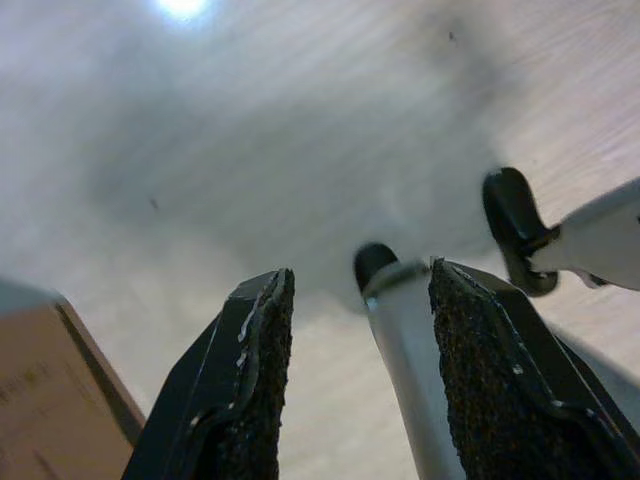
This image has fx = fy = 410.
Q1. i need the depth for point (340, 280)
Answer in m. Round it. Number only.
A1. 0.60

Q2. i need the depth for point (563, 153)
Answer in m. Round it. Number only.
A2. 0.58

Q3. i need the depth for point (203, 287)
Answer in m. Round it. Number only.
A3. 0.59

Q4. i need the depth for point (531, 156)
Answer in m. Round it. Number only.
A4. 0.58

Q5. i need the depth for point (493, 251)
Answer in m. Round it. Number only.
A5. 0.60

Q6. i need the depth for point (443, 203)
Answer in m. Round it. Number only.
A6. 0.59

